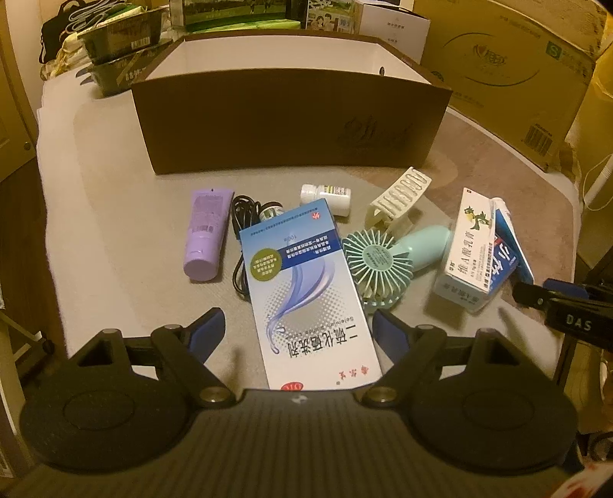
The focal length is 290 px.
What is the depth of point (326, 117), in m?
0.28
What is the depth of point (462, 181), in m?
0.34
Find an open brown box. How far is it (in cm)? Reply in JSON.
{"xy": [291, 122], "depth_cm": 27.7}
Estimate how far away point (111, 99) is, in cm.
45.2
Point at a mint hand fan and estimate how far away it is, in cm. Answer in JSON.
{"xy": [377, 260], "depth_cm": 21.2}
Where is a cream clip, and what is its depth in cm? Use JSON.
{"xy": [398, 199], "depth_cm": 24.5}
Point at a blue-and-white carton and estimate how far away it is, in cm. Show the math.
Location: (306, 291)
Opposite edges: (254, 319), (355, 288)
Span in pixels = √((355 - 254)² + (319 - 288)²) = 106 px
Real span ≈ 6.3 cm
Distance from the camera = focal length × real span / span in pixels = 290 × 6.3 / 106 = 17.2 cm
